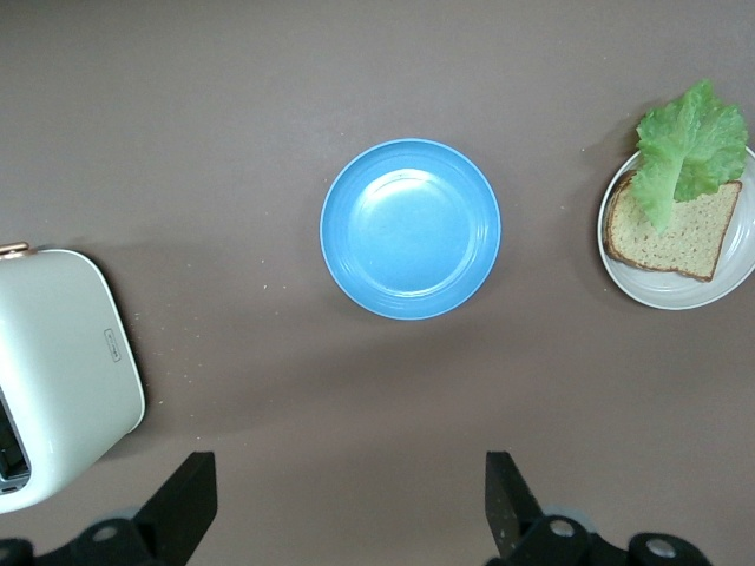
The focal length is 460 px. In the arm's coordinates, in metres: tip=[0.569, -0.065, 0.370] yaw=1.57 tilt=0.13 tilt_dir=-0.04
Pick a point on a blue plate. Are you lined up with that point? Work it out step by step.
Blue plate: at (409, 223)
Where the gripper would land: (373, 272)
Offset right in the image: about 0.042 m
Offset up in the image: about 0.055 m
Image right, in the arm's axes = (cos(yaw), sin(yaw)) = (cos(1.57), sin(1.57)) = (0.001, 1.000)
Image up, in the arm's axes = (-sin(yaw), cos(yaw)) = (-1.000, 0.001)
Move = offset right * image right + offset up * image up = 0.042 * (0.001, 1.000) + 0.055 * (-1.000, 0.001) = (-0.055, 0.042) m
New position = tip + move = (0.569, -0.065) + (-0.055, 0.042) = (0.514, -0.023) m
Length of the move = sqrt((-0.055)^2 + 0.042^2) = 0.069 m
Lined up (within 0.02 m)? 0.069 >= 0.02, so no
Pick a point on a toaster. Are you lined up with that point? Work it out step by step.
Toaster: at (72, 394)
Where the gripper would land: (373, 272)
Offset right in the image: about -0.285 m
Offset up in the image: about -0.088 m
Image right, in the arm's axes = (cos(yaw), sin(yaw)) = (cos(1.57), sin(1.57)) = (0.001, 1.000)
Image up, in the arm's axes = (-sin(yaw), cos(yaw)) = (-1.000, 0.001)
Move = offset right * image right + offset up * image up = -0.285 * (0.001, 1.000) + (-0.088) * (-1.000, 0.001) = (0.088, -0.285) m
New position = tip + move = (0.569, -0.065) + (0.088, -0.285) = (0.657, -0.350) m
Length of the move = sqrt(0.088^2 + (-0.285)^2) = 0.298 m
Lined up (within 0.02 m)? 0.298 >= 0.02, so no
